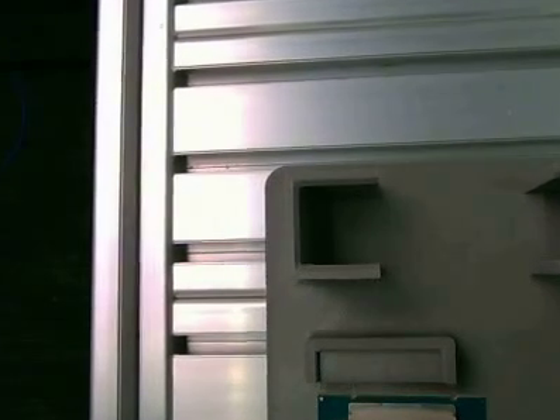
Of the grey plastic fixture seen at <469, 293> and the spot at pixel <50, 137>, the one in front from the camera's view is the grey plastic fixture seen at <469, 293>.
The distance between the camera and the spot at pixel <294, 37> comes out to 24.7cm.
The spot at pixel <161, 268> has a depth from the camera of 24.4cm.
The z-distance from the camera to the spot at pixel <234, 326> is 24.1cm.
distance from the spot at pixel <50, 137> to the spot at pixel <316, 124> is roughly 113.8cm
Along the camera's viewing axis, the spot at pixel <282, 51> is 24.7cm out.
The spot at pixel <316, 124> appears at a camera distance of 24.1cm.
